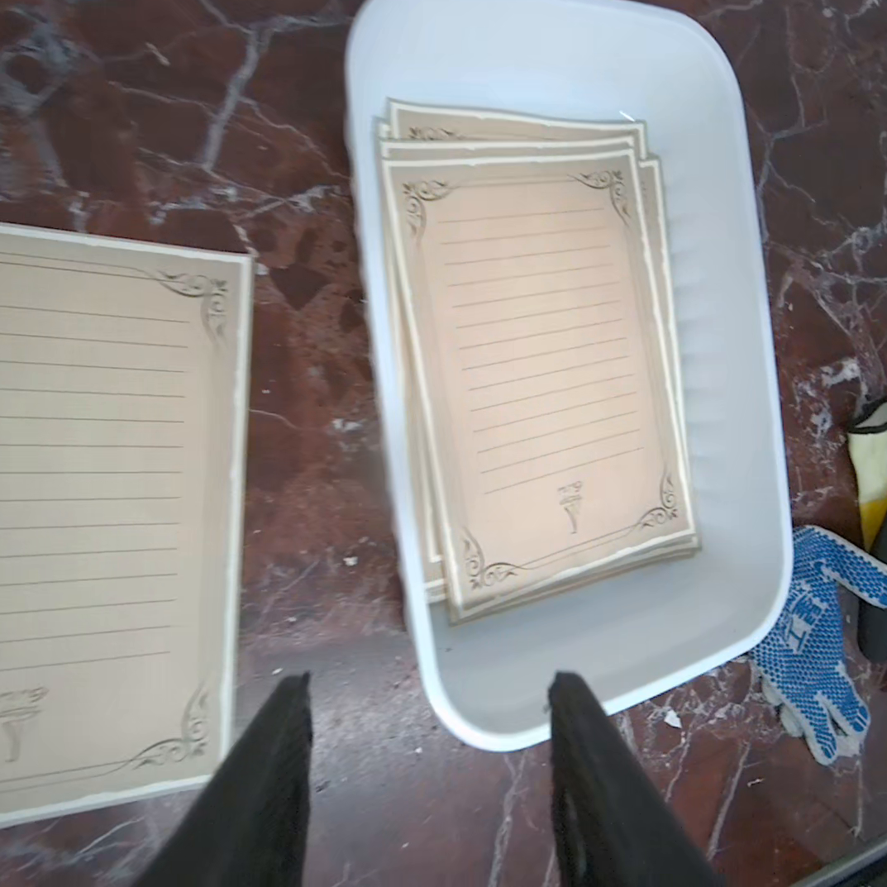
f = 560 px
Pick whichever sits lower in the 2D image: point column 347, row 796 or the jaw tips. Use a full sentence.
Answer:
Point column 347, row 796 is lower in the 2D image.
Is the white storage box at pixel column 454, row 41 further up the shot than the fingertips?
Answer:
Yes.
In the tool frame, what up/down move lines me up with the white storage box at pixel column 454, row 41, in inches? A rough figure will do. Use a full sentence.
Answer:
For the arm to point straight at the white storage box at pixel column 454, row 41, its up/down shift in the gripper's own frame is 4 inches up.
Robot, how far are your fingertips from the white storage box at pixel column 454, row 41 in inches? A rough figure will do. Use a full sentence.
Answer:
The white storage box at pixel column 454, row 41 is located 12 inches from the end effector's fingertips.
